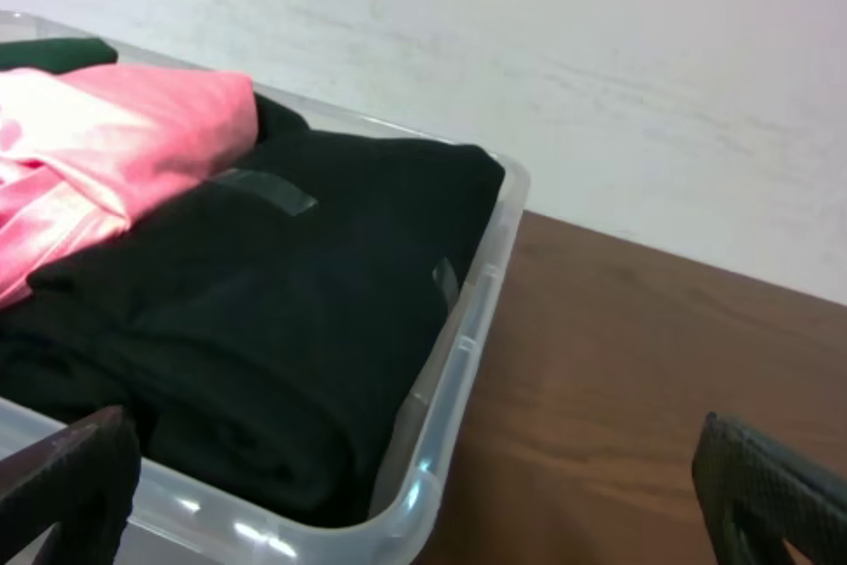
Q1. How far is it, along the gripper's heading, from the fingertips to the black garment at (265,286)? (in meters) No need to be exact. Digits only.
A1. 0.09

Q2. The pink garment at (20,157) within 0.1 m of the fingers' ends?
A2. No.

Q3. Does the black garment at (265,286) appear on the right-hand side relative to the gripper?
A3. No.

